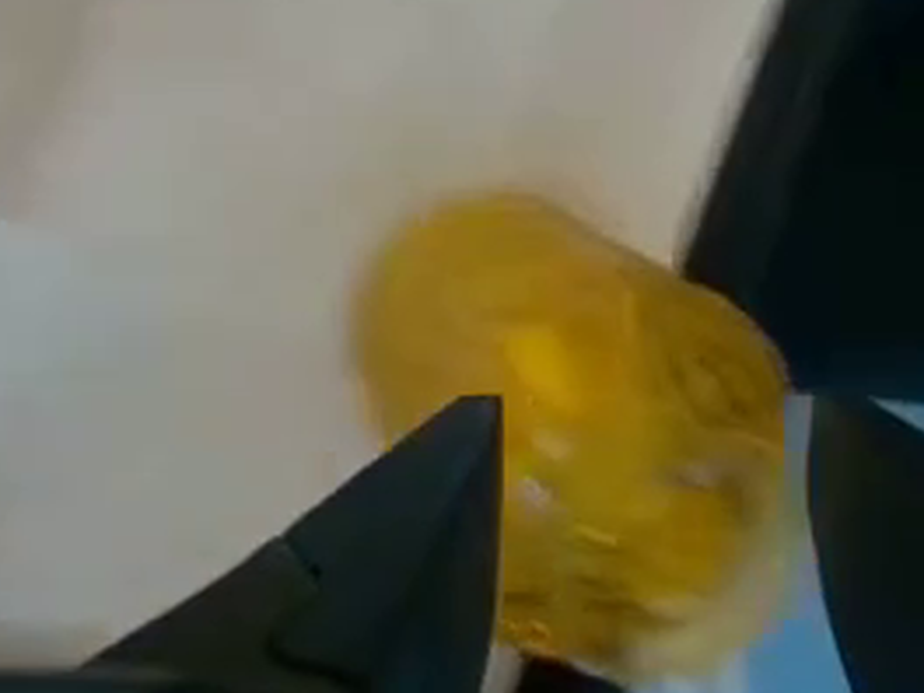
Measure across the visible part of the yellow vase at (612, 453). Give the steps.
True size ≈ 11.3 cm
Opposite edges: (461, 195), (732, 657)
Size in pixels = √((732 − 461)² + (657 − 195)²) = 536 px
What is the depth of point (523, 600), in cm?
19.3
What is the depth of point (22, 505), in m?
0.238
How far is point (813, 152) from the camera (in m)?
0.293
